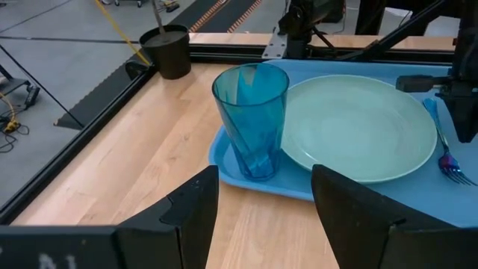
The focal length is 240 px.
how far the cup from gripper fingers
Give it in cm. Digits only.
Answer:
17.3
